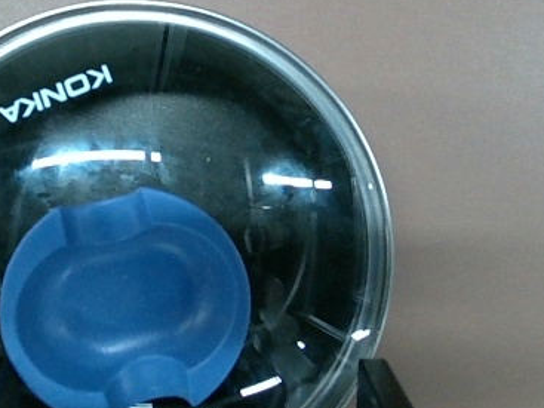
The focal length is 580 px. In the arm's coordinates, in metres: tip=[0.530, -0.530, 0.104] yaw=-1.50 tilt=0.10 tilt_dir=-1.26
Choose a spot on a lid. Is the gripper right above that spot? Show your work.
Lid: pixel (160, 290)
Going straight down, the gripper lands at: (190, 369)
Offset right in the image: about -0.008 m
Offset up in the image: about 0.027 m
Image right, in the arm's axes = (cos(yaw), sin(yaw)) = (cos(-1.50), sin(-1.50)) = (0.071, -0.997)
Image up, in the arm's axes = (-sin(yaw), cos(yaw)) = (0.997, 0.071)
Move = offset right * image right + offset up * image up = -0.008 * (0.071, -0.997) + 0.027 * (0.997, 0.071) = (0.026, 0.010) m
New position = tip + move = (0.530, -0.530) + (0.026, 0.010) = (0.556, -0.520) m
Length of the move = sqrt(0.026^2 + 0.010^2) = 0.028 m
Lined up (within 0.02 m)? 0.028 >= 0.02, so no
